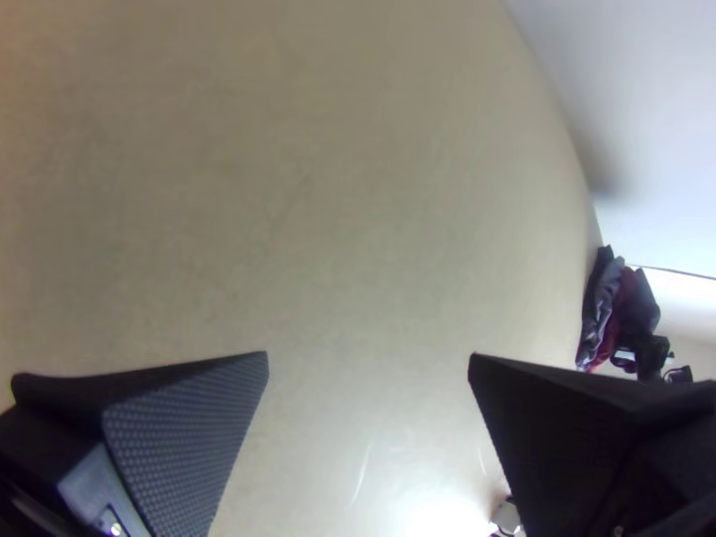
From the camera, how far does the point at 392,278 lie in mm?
232

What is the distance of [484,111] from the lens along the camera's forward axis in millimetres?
288

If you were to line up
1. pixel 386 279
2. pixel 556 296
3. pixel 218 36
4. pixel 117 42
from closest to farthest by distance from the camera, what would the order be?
pixel 117 42 → pixel 218 36 → pixel 386 279 → pixel 556 296

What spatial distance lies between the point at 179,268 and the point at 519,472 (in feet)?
0.501

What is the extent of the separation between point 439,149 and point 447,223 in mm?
59

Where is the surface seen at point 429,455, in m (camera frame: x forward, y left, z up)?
(0.301, -0.070, -0.187)

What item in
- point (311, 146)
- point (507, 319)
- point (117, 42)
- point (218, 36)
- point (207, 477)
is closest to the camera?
point (207, 477)

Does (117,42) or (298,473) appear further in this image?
(298,473)

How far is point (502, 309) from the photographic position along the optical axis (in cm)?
35.1

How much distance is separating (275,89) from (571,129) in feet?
2.270

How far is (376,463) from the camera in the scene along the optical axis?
24.9 centimetres

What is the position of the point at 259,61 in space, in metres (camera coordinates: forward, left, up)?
(0.150, 0.052, 0.108)

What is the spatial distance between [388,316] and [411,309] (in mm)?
23

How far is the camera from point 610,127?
0.518 m

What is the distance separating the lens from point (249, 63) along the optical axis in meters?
0.147

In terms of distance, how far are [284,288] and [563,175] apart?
1.586ft

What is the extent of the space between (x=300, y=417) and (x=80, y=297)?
14.3 centimetres

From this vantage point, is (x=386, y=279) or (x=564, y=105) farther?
(x=564, y=105)

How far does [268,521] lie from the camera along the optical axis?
18.6 cm

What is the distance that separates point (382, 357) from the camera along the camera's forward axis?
0.775 feet

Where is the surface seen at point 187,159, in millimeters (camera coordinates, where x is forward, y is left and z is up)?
(138, 78, 50)

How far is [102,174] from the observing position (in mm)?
113

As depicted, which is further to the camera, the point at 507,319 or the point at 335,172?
the point at 507,319
